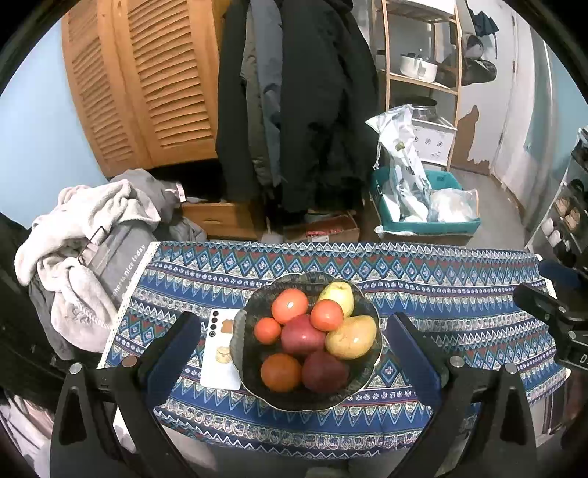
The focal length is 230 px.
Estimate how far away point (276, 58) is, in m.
0.39
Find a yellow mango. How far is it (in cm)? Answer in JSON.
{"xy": [351, 336], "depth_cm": 28.9}
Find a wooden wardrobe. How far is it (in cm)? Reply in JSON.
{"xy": [147, 85], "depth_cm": 47.9}
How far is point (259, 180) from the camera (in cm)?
65.3
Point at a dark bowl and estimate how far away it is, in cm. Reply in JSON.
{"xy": [254, 368], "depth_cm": 33.0}
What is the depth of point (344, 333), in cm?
29.4
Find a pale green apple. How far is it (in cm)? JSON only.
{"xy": [338, 296], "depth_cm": 33.7}
